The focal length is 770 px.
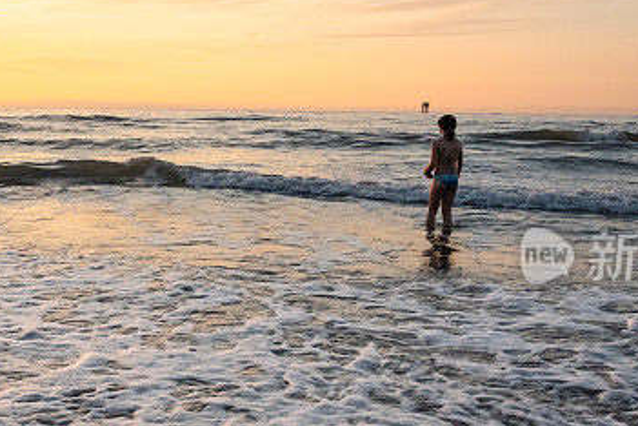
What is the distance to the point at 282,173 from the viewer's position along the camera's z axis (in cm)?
2664

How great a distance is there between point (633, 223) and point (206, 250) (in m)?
11.5

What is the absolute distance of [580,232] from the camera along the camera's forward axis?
17.0 m

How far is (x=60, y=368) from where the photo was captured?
603 centimetres

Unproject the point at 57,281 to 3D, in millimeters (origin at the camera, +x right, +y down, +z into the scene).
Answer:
(-3280, 854, 9264)

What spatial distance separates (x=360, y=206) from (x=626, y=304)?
35.3 ft

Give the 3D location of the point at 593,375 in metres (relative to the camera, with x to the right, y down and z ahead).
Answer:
(2.25, 1.38, 6.84)

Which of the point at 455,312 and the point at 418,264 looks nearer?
the point at 455,312

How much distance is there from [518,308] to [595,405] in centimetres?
314

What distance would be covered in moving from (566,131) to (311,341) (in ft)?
136

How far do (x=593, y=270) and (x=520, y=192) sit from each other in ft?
35.5

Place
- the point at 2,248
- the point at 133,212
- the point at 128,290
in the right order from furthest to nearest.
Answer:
the point at 133,212
the point at 2,248
the point at 128,290

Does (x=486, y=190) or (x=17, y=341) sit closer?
(x=17, y=341)

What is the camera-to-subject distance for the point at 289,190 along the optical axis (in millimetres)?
23112

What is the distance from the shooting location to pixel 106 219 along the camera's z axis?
15.4 meters

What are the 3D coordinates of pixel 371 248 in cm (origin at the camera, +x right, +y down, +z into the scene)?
(84, 62, 1340)

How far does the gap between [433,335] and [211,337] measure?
2.20m

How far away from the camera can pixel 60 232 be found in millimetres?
13479

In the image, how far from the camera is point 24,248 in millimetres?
11567

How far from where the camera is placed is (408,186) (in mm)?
22630

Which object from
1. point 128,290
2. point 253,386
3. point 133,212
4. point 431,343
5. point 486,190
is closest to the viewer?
point 253,386

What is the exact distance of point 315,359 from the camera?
679 centimetres

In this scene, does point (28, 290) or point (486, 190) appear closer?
point (28, 290)
